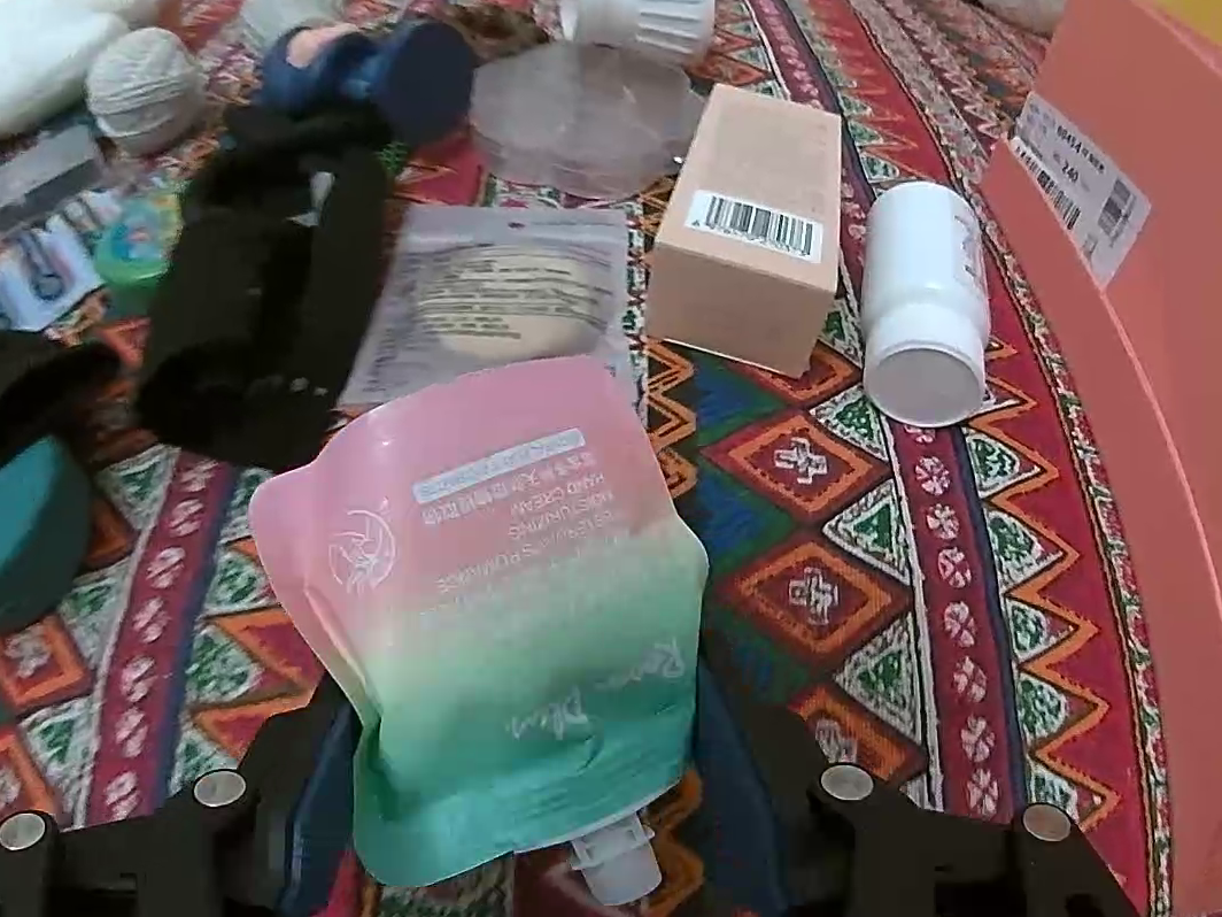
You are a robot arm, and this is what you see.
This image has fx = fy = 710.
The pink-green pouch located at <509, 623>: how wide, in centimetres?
The pink-green pouch located at <509, 623> is roughly 6.0 cm across.

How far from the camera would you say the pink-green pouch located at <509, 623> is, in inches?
The pink-green pouch located at <509, 623> lies at roughly 3.8 in from the camera.

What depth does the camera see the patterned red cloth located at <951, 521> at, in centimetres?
Relative to the camera, the patterned red cloth located at <951, 521> sits at a depth of 18.5 cm.

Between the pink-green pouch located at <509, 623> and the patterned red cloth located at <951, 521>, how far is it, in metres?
The segment joining the patterned red cloth located at <951, 521> and the pink-green pouch located at <509, 623> has a length of 0.157 m.

